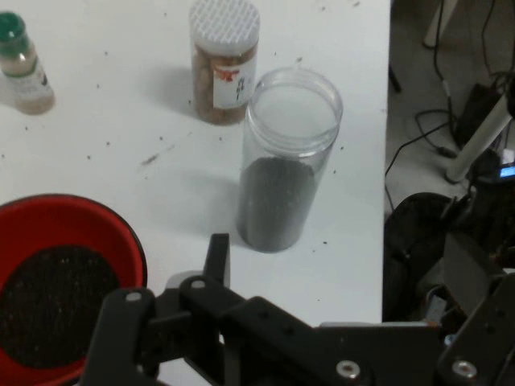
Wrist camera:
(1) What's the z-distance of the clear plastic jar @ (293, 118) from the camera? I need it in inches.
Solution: about 12.2 inches
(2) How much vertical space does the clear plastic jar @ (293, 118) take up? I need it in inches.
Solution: about 7.0 inches
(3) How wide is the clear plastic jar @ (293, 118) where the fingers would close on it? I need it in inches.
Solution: about 2.4 inches
